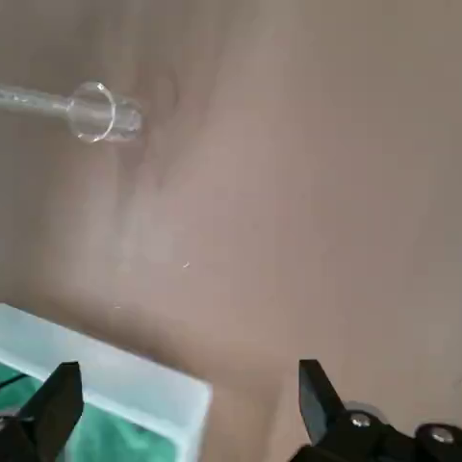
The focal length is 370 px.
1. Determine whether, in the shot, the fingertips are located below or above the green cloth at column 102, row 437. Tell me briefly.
The fingertips appear above the green cloth at column 102, row 437 in the shot.
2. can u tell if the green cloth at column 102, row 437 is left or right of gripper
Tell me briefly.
Going by the photo, left.
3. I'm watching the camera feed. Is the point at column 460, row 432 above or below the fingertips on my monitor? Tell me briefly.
The point at column 460, row 432 appears below the fingertips in the photo.
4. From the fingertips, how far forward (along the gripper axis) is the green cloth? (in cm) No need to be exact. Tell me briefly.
The green cloth: 21 cm.
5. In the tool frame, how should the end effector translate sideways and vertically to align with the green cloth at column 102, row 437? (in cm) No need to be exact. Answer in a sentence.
Move 11 cm to the left and 19 cm down.
